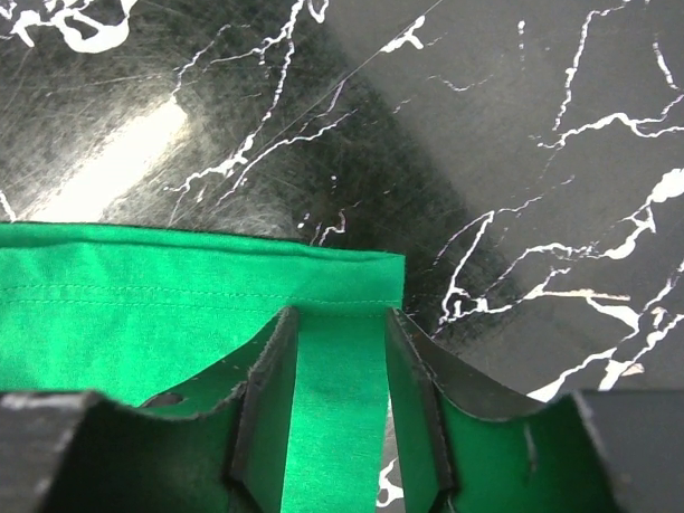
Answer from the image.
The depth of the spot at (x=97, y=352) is 15.2 cm.
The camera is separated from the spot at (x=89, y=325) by 15.1 cm.
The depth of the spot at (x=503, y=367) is 15.6 cm.
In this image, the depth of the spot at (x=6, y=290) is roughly 14.8 cm.
